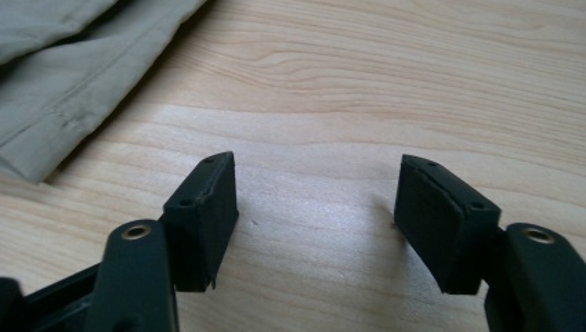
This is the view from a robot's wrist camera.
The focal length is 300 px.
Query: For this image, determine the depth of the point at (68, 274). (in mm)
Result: 97
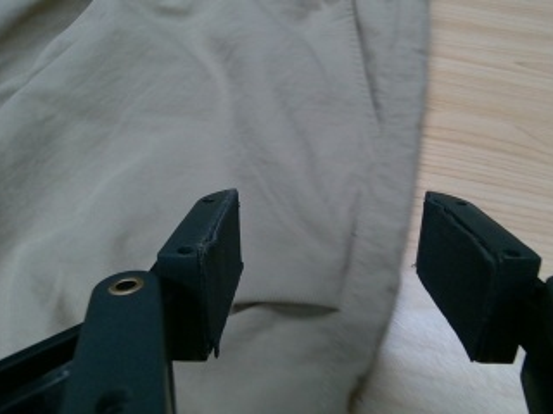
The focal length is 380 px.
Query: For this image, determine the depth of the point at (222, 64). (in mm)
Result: 236
